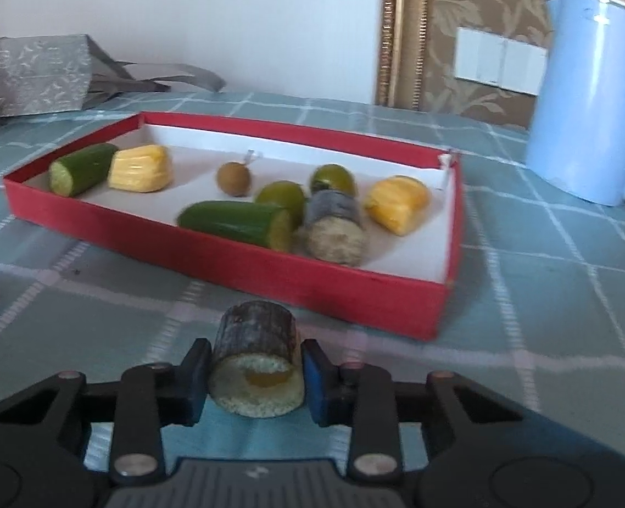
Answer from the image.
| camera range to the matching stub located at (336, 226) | 0.224 meters. |
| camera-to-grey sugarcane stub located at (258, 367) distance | 0.121 meters. |
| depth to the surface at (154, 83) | 0.606 meters. |
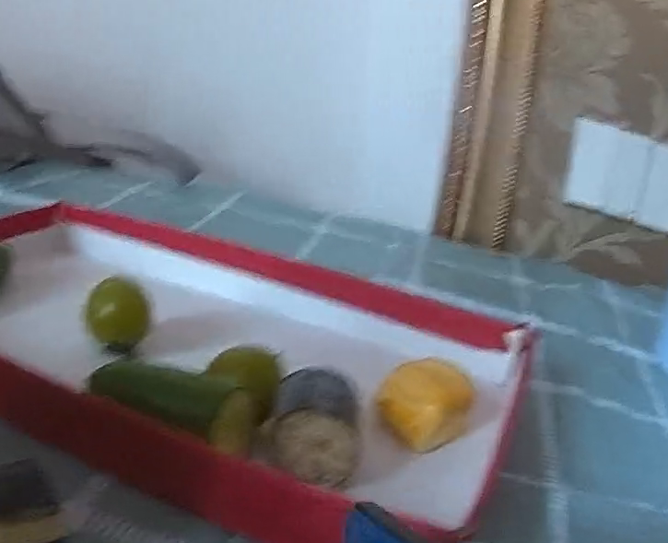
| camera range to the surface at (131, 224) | 0.431 meters. |
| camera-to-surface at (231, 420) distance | 0.241 meters. |
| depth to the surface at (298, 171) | 0.839 meters. |
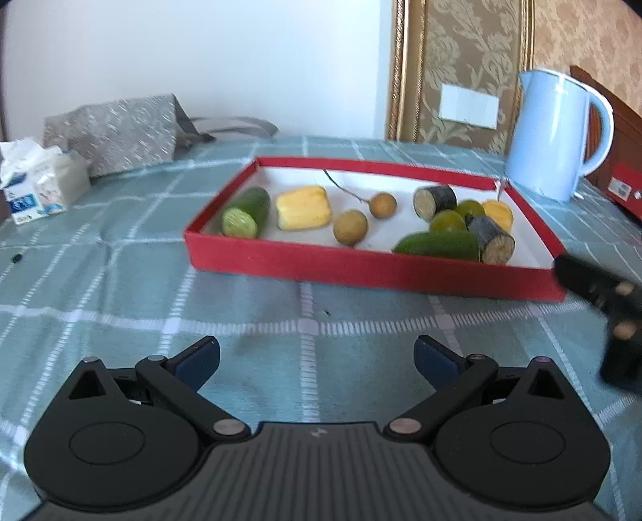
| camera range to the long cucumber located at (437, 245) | 0.203 meters. |
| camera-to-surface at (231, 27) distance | 0.527 meters. |
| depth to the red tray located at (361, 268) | 0.196 meters. |
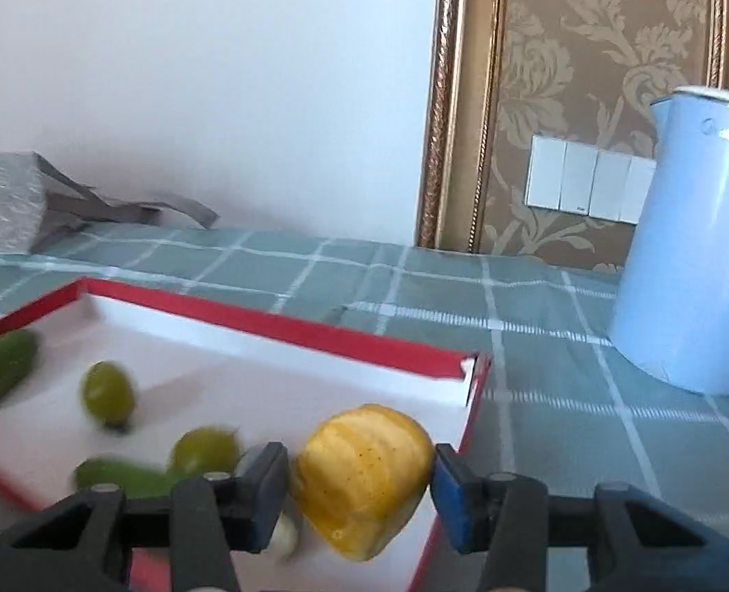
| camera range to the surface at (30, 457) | 0.228 meters. |
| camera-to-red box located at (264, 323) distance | 0.333 meters. |
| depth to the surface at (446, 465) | 0.111 meters. |
